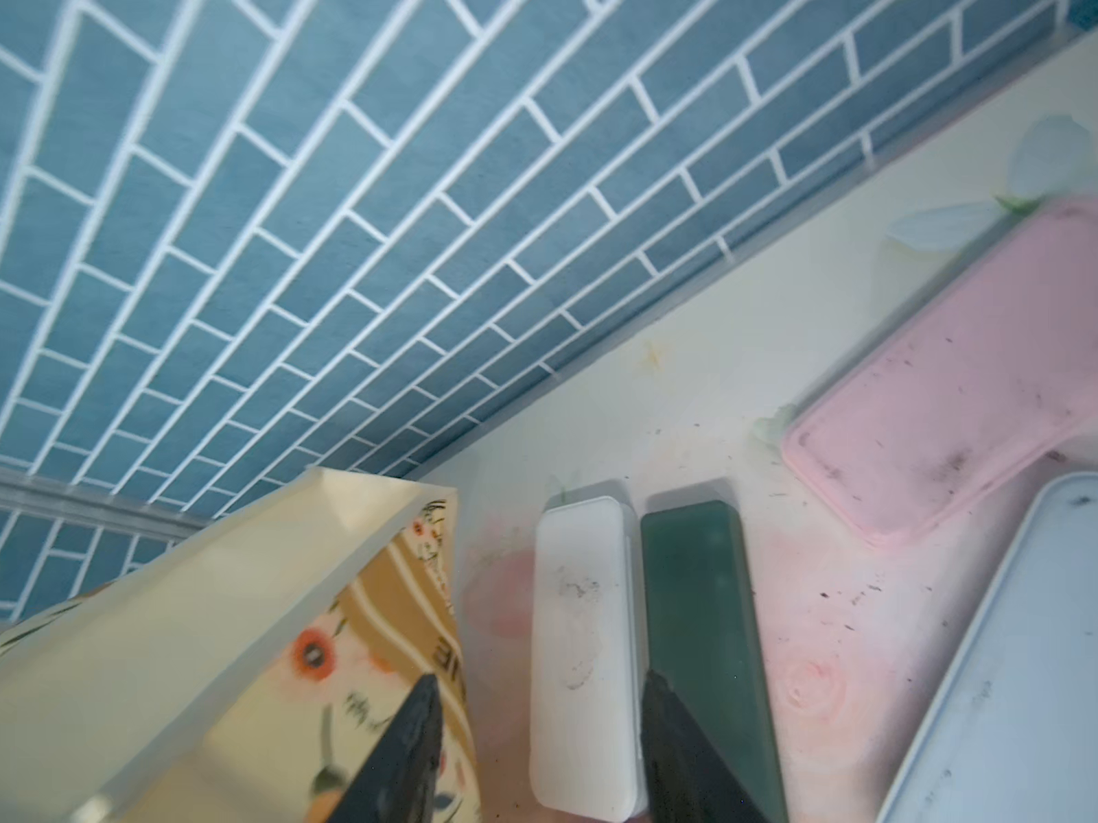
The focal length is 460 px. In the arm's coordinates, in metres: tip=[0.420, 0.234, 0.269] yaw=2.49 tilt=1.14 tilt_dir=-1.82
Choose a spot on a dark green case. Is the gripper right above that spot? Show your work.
Dark green case: pixel (703, 636)
Going straight down, the gripper lands at: (826, 708)
Gap right in the image ≈ -0.054 m
Gap up in the image ≈ 0.037 m
Image right, in the arm's axes = (cos(yaw), sin(yaw)) = (cos(2.49), sin(2.49)) = (-0.795, 0.606)
Image up, in the arm's axes = (-sin(yaw), cos(yaw)) = (-0.606, -0.795)
Move = gap right * image right + gap up * image up = -0.054 * (-0.795, 0.606) + 0.037 * (-0.606, -0.795) = (0.021, -0.062) m
Target = tip + move = (0.420, 0.234) + (0.021, -0.062) = (0.441, 0.172) m
Distance to move = sqrt(0.021^2 + (-0.062)^2) = 0.065 m
Lined up (within 0.02 m)? 0.065 >= 0.02, so no
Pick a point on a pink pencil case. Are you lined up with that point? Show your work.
Pink pencil case: pixel (1055, 324)
Going straight down, the gripper lands at: (826, 708)
Gap right in the image ≈ 0.158 m
Gap up in the image ≈ 0.161 m
Image right, in the arm's axes = (cos(yaw), sin(yaw)) = (cos(2.49), sin(2.49)) = (-0.795, 0.606)
Image up, in the arm's axes = (-sin(yaw), cos(yaw)) = (-0.606, -0.795)
Move = gap right * image right + gap up * image up = 0.158 * (-0.795, 0.606) + 0.161 * (-0.606, -0.795) = (-0.223, -0.032) m
Target = tip + move = (0.420, 0.234) + (-0.223, -0.032) = (0.197, 0.202) m
Distance to move = sqrt((-0.223)^2 + (-0.032)^2) = 0.225 m
Lined up (within 0.02 m)? 0.225 >= 0.02, so no
